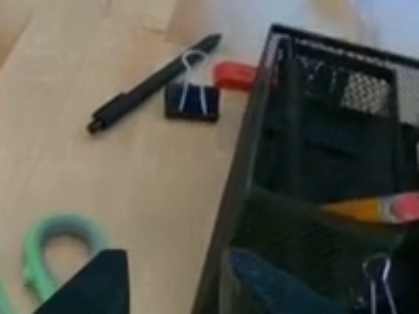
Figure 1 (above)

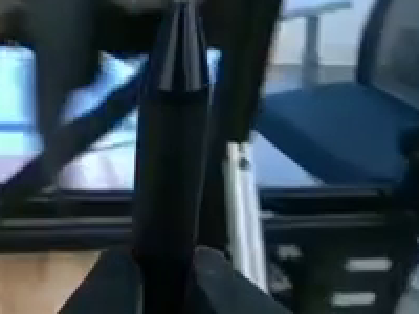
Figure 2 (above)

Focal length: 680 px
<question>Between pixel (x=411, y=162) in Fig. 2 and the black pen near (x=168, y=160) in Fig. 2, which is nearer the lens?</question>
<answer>It looks like the black pen near (x=168, y=160) in Fig. 2 is nearer.</answer>
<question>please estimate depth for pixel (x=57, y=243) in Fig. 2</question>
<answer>Maybe 23.9 inches.</answer>
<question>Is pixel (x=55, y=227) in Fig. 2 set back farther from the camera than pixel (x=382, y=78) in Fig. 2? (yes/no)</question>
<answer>No.</answer>
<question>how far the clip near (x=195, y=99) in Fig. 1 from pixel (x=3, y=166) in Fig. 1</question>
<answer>About 5.2 inches, straight-line.</answer>
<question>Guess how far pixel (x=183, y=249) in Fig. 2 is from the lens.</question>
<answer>Depth: 3.8 inches.</answer>
